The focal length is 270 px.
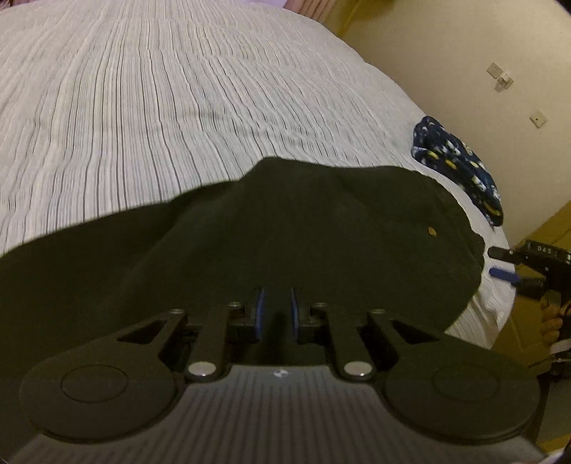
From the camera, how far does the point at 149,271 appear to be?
0.148 meters

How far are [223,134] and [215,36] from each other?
35.5 cm

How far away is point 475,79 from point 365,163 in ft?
4.142

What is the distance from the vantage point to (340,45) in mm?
819

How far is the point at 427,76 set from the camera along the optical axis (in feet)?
3.760

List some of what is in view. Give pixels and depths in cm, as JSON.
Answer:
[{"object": "striped white bed", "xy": [178, 107], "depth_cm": 28.4}, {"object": "black fabric garment", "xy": [286, 228], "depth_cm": 21.0}]

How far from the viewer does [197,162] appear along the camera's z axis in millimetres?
252

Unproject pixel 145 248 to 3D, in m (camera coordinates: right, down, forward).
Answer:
(-0.091, 0.011, 0.161)

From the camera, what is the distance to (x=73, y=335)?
0.107m

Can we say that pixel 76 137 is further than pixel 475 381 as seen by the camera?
Yes

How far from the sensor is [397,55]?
121.2 centimetres

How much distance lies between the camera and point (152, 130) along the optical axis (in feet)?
0.816

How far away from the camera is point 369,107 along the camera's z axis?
546 millimetres

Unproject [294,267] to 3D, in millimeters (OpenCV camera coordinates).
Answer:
(9, 26, 197)

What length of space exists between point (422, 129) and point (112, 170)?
2.041ft

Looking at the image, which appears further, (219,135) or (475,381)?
(219,135)

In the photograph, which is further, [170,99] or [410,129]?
[410,129]

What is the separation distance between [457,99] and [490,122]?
0.220 meters
